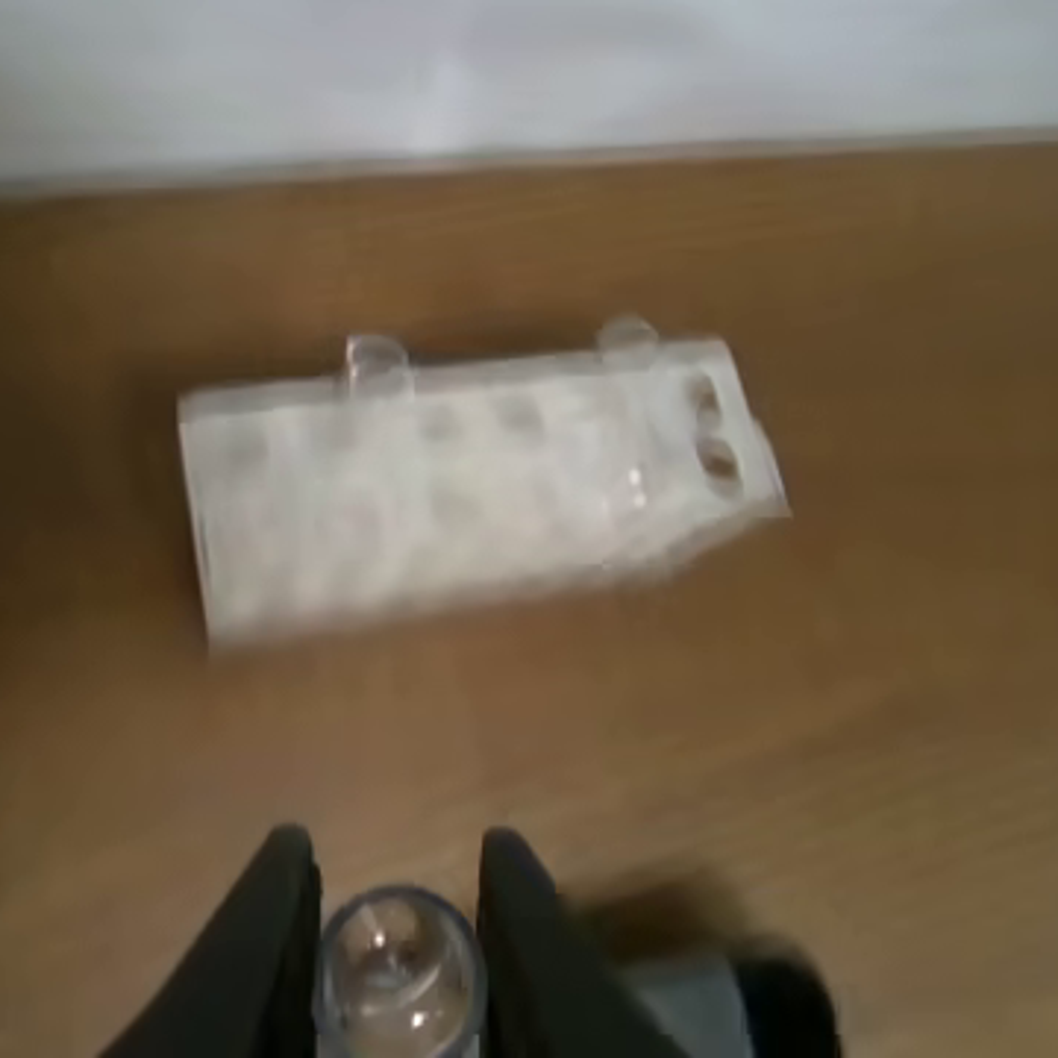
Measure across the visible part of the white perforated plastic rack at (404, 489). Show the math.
Physical span ≈ 17.5 cm
Opposite edges: (191, 507), (751, 417)
Apparent span = √((751 − 191)² + (507 − 417)²) = 567 px
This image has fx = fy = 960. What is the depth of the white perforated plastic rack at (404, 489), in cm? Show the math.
Distance = focal length × physical span ÷ apparent span = 960 × 17.5 ÷ 567 = 29.6 cm
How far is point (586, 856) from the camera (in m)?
0.341
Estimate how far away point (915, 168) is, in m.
0.463
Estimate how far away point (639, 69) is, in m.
0.379
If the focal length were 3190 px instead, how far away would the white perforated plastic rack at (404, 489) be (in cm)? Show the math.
Distance = focal length × physical span ÷ apparent span = 3190 × 17.5 ÷ 567 = 98.5 cm
